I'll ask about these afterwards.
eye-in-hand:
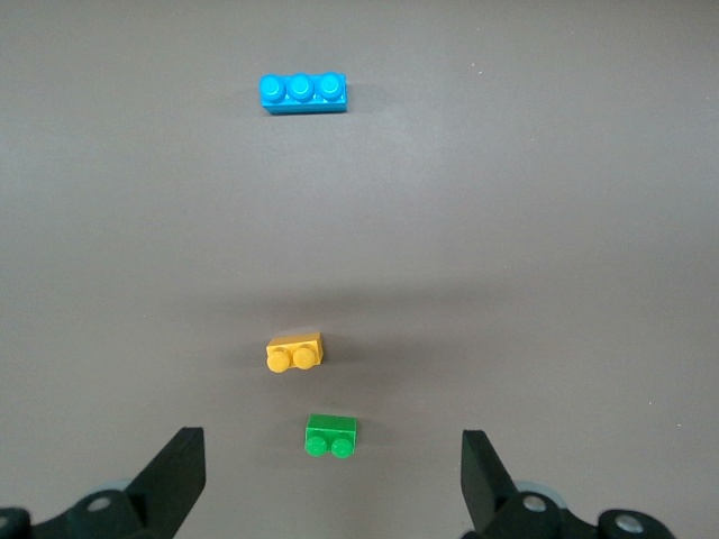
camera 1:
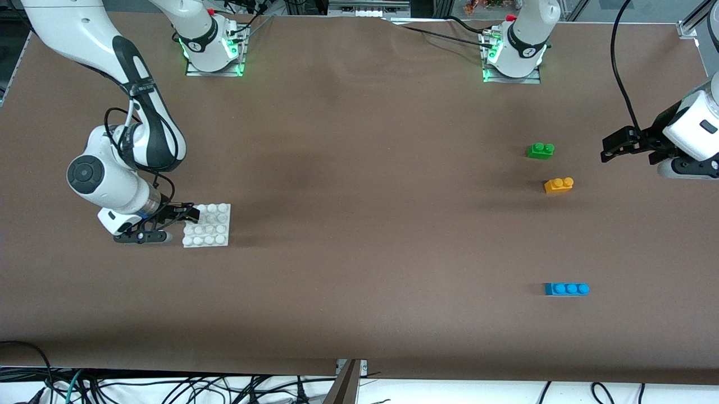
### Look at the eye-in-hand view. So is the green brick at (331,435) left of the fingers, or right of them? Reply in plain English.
Horizontally, the green brick at (331,435) is offset from the gripper to the left.

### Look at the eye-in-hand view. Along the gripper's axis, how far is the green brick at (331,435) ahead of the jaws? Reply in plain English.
The axial distance from the jaws to the green brick at (331,435) is 14.2 inches.

